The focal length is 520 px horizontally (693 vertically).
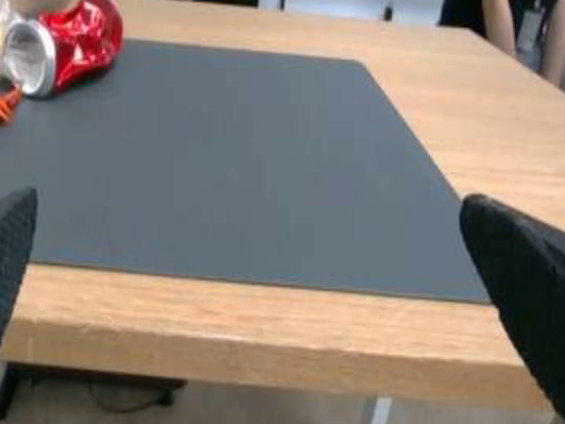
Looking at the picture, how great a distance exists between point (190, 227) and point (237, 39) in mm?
390

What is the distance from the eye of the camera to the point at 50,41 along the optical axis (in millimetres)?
402

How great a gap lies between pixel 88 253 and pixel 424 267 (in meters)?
0.184

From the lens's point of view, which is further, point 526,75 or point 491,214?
point 526,75

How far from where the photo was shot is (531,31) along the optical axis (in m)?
1.756

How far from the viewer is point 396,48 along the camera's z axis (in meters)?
0.699

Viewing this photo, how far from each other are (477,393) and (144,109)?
30.3cm

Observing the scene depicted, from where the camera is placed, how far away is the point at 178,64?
1.781 ft

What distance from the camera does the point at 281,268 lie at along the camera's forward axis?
0.925 feet

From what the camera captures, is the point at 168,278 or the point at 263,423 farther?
the point at 263,423

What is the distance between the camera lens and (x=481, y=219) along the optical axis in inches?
4.77

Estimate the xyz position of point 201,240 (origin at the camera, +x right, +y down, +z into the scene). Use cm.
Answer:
(-4.7, 1.2, 29.3)

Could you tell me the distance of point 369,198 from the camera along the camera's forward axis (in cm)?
35.8

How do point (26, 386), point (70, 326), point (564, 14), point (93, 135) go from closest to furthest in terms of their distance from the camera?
point (70, 326)
point (93, 135)
point (26, 386)
point (564, 14)

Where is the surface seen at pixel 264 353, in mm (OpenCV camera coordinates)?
(-9, 48, 238)

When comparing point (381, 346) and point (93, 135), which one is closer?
point (381, 346)

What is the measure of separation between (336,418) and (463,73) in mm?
808

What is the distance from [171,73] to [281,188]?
8.57 inches

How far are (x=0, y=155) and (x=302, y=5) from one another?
2.690 m

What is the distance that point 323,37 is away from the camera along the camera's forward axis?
2.316 ft

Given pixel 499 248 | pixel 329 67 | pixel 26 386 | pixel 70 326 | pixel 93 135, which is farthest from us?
pixel 26 386

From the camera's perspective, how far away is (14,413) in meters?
1.074

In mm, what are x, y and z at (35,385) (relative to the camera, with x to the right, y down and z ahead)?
(-572, 304, 1140)
